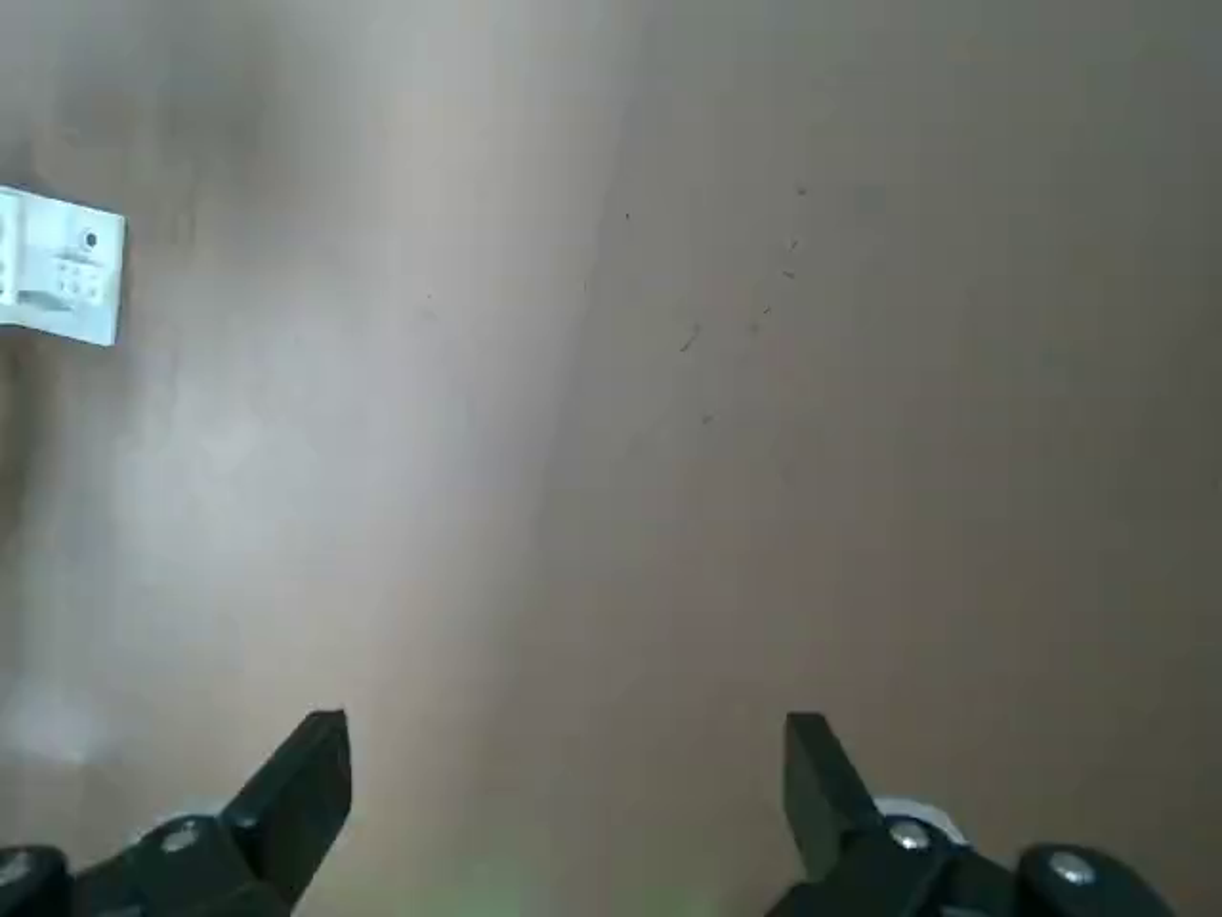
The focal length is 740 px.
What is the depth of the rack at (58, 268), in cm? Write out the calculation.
Real span ~ 9.9 cm
Edge pixels: (56, 335), (63, 201)
Span in the image = sqrt((63 - 56)**2 + (335 - 201)**2) = 134 px
Depth = focal length * real span / span in the image = 740 * 9.9 / 134 = 54.7 cm
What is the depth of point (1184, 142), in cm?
48.7
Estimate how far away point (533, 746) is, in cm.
61.4
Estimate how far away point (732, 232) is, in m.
0.521
